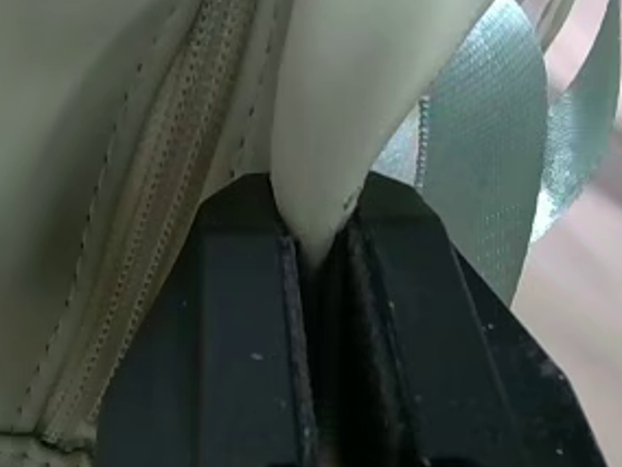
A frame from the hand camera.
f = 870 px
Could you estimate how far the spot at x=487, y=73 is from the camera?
approximately 0.120 meters
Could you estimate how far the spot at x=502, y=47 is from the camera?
approximately 0.121 meters
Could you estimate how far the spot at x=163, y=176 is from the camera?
approximately 0.097 meters
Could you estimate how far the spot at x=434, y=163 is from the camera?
approximately 0.117 meters
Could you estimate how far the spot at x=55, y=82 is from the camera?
approximately 0.091 meters
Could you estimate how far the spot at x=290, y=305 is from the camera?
approximately 0.068 meters
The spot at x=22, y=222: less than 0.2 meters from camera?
yes
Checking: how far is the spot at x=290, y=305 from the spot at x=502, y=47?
approximately 0.068 meters
